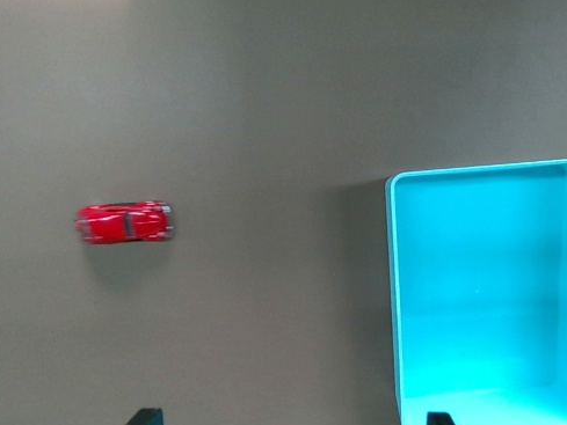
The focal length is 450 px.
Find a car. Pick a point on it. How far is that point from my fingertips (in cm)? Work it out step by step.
Where the fingertips would meet: pixel (299, 422), depth ≈ 16.4 cm
Car: pixel (110, 222), depth ≈ 45.8 cm
Ahead = object depth - fingertip depth = 45.8 - 16.4 = 29.4 cm
Right of the fingertips ≈ -21.3 cm
Down from the fingertips ≈ -9.7 cm
Distance = √(ahead² + right² + down²) = √(29.4² + (-21.3)² + (-9.7)²) = 37.6 cm
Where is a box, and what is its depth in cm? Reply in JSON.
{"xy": [507, 250], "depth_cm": 51.9}
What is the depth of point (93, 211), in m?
0.463
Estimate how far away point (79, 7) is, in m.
0.448
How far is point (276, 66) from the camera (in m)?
0.455
